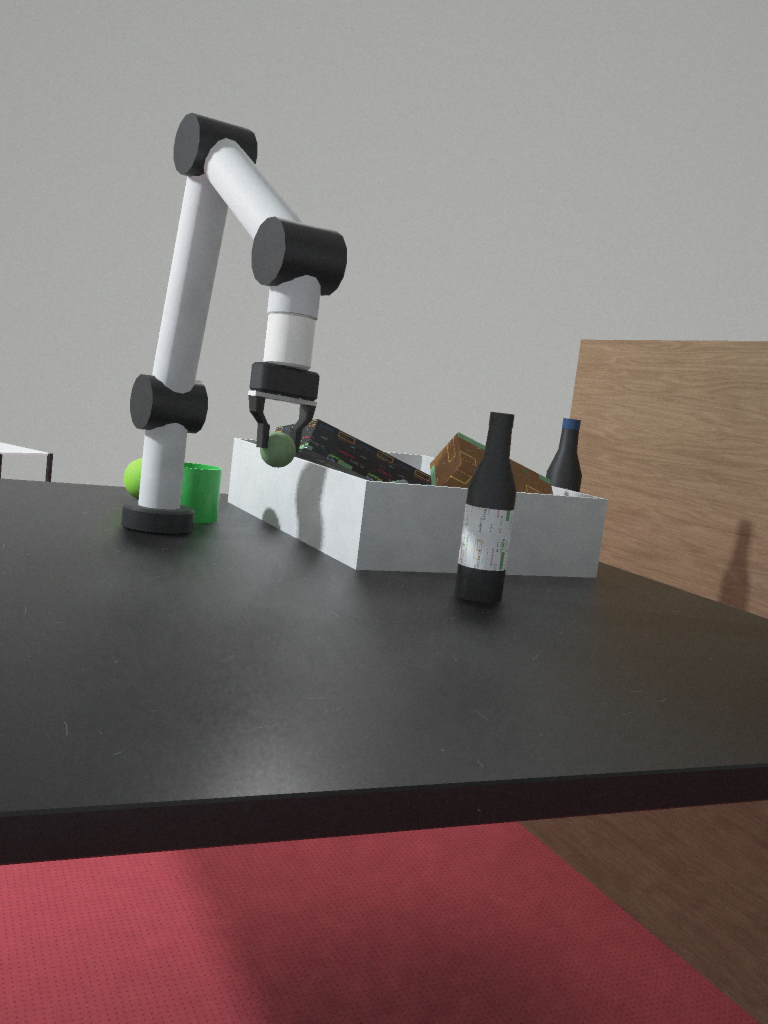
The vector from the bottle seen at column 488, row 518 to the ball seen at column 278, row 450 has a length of twenty-seven centimetres.
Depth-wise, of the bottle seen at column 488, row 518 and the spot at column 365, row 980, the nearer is the bottle seen at column 488, row 518.
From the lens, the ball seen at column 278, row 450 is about one hundred eighteen centimetres away.
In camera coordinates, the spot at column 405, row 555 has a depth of one hundred thirty-seven centimetres.
